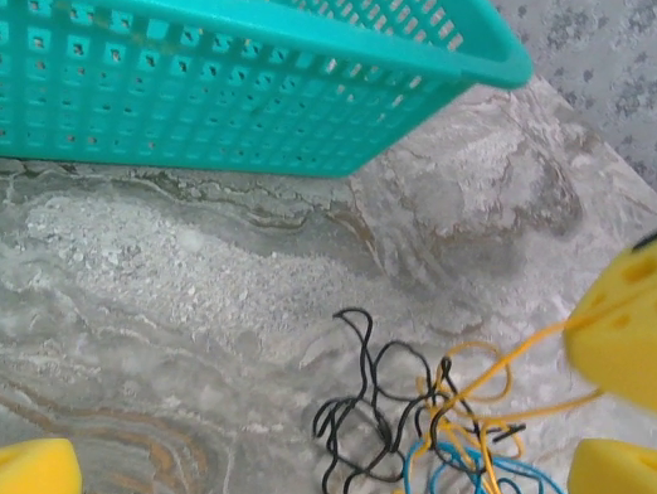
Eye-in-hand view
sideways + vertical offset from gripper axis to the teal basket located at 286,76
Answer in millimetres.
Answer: Shift 14 millimetres to the left and 62 millimetres up.
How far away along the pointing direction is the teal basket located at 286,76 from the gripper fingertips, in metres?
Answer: Roughly 0.128 metres.
